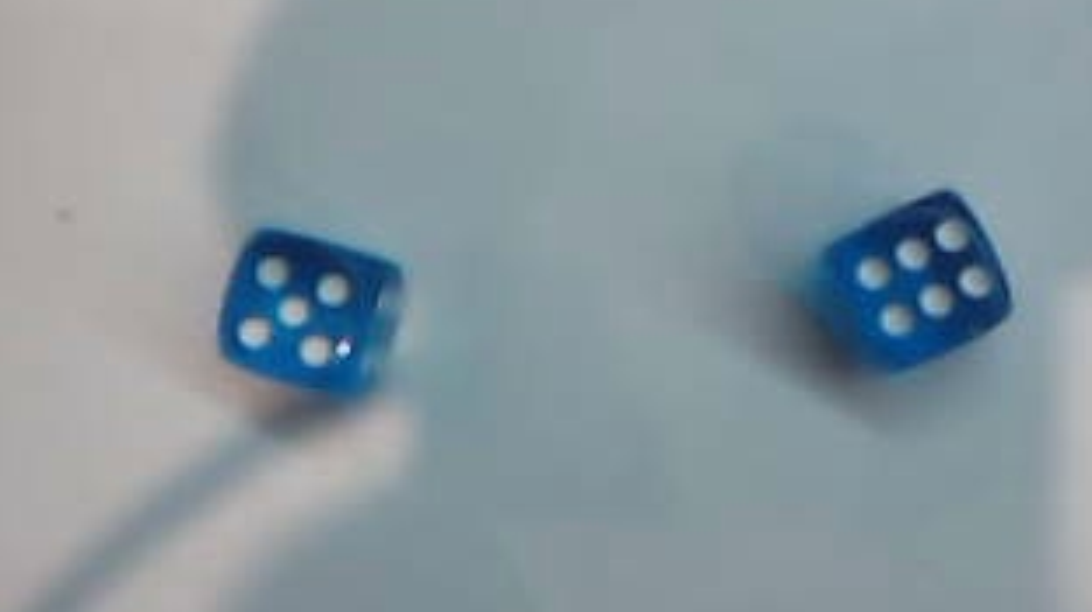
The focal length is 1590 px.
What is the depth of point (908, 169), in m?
0.133
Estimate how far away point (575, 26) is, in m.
0.134
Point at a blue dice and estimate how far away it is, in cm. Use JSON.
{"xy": [309, 309], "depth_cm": 12.4}
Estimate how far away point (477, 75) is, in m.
0.135
